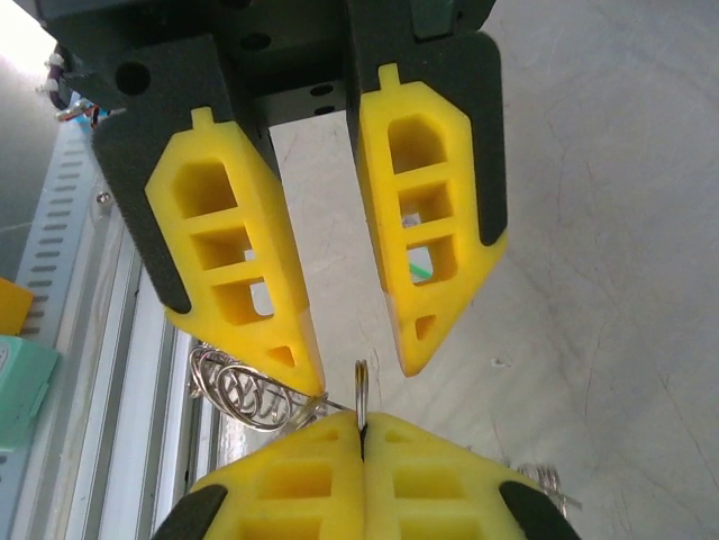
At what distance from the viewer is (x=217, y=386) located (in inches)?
10.33

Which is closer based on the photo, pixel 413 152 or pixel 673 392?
pixel 413 152

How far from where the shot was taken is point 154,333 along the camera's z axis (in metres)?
0.279

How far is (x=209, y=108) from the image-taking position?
0.264 feet

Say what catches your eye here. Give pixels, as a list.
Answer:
- small wire ring (360,383)

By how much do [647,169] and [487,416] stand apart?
20.5 cm

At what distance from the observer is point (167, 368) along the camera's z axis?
26.9 cm

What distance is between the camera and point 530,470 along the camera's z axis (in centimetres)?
23.4

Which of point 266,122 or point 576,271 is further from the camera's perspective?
point 576,271

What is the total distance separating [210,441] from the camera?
251 millimetres

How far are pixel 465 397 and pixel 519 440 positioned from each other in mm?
36

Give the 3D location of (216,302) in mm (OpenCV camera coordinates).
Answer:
(-28, 6, 89)

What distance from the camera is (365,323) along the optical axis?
271 millimetres

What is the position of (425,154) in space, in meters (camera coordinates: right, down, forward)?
(0.015, -0.024, 0.093)

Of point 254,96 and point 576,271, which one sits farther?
point 576,271

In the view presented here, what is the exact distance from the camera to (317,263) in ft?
0.949

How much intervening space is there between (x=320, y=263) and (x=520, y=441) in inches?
6.19

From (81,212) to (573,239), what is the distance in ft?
1.121
